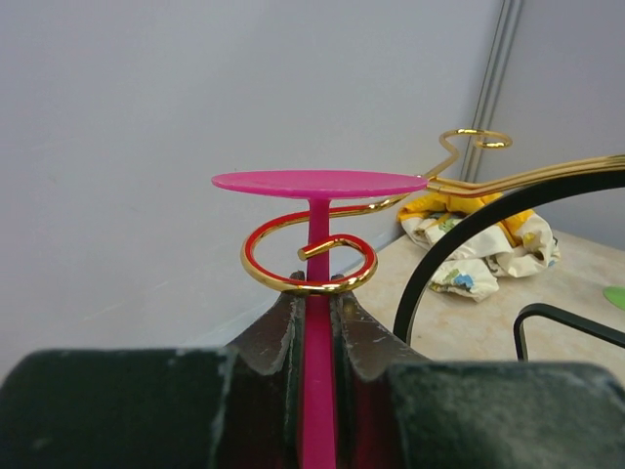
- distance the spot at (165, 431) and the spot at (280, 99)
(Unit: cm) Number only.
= 40.6
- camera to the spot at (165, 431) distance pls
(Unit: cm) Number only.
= 3.0
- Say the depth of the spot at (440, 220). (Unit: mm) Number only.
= 663
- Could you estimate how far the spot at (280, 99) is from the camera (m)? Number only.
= 0.403
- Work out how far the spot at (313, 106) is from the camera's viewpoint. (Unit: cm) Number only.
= 44.5
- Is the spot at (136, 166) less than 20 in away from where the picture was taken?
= Yes.
